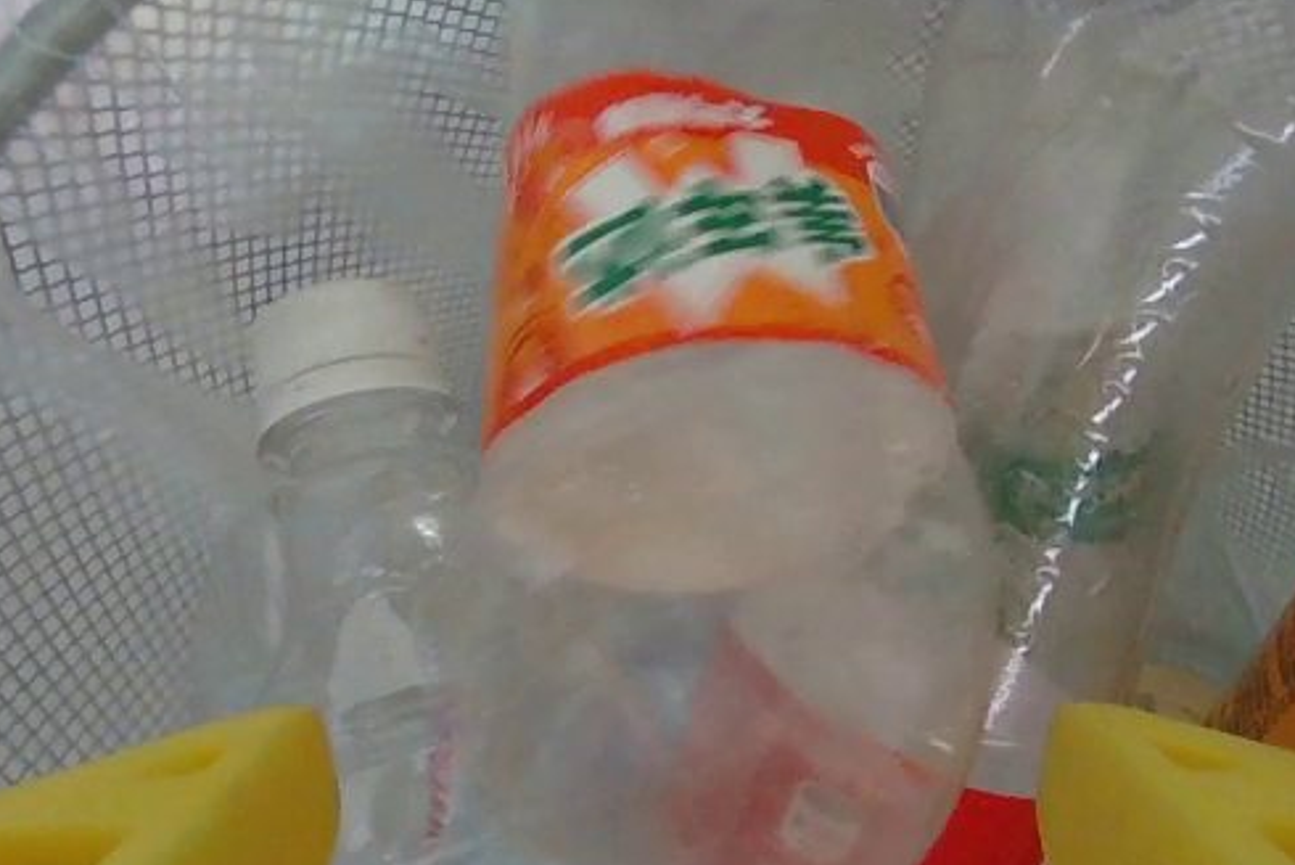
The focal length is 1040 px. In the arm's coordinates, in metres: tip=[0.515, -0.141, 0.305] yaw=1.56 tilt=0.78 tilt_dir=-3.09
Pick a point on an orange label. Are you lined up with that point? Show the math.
Orange label: at (683, 207)
Going straight down, the gripper lands at: (691, 758)
Offset right in the picture ≈ 0.000 m
Offset up in the picture ≈ 0.059 m
Picture right, in the arm's axes = (cos(yaw), sin(yaw)) = (cos(1.56), sin(1.56)) = (0.011, 1.000)
Picture up, in the arm's axes = (-sin(yaw), cos(yaw)) = (-1.000, 0.011)
Move = offset right · picture right + offset up · picture up = 0.000 · (0.011, 1.000) + 0.059 · (-1.000, 0.011) = (-0.059, 0.001) m
New position = tip + move = (0.515, -0.141) + (-0.059, 0.001) = (0.456, -0.140) m
Length of the move = √((-0.059)² + 0.001²) = 0.059 m
Lined up (within 0.02 m)? 0.059 ≥ 0.02, so no
